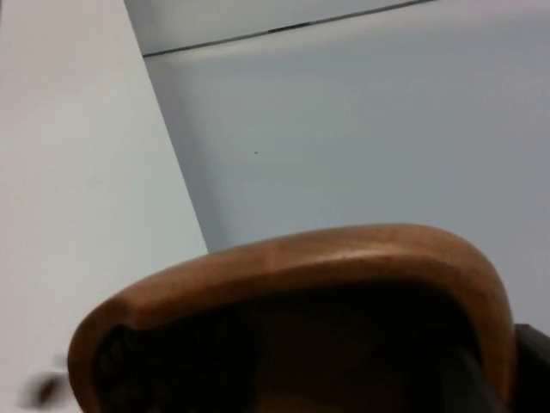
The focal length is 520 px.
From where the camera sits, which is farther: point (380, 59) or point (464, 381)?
point (380, 59)

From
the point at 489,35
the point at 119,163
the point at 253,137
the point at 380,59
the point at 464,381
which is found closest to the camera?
the point at 464,381

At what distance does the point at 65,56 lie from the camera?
43.7cm

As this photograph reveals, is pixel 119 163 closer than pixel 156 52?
Yes

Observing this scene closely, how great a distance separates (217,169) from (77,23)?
19.9cm

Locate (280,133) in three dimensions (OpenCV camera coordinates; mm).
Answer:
(6, -86, 515)

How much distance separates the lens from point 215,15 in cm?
48.3

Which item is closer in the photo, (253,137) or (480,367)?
(480,367)

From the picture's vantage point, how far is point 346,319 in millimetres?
126

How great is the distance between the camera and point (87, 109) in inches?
17.94

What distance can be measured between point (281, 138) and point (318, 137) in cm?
4.1

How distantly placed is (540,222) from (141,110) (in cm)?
37.7

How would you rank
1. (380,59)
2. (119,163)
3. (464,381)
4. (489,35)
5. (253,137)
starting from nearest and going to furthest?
(464,381) < (489,35) < (380,59) < (119,163) < (253,137)

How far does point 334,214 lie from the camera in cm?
53.3

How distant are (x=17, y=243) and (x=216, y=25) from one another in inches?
10.16

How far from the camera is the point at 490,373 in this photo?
0.107 meters

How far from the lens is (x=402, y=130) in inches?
17.96

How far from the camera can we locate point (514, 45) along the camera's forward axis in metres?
0.389

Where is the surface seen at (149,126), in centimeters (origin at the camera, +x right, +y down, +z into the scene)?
(-12.4, -9.4, 52.3)

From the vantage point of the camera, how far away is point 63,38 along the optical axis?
0.435 metres

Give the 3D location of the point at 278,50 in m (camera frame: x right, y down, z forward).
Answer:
(0.004, -0.153, 0.471)

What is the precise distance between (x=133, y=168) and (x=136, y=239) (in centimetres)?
6.9
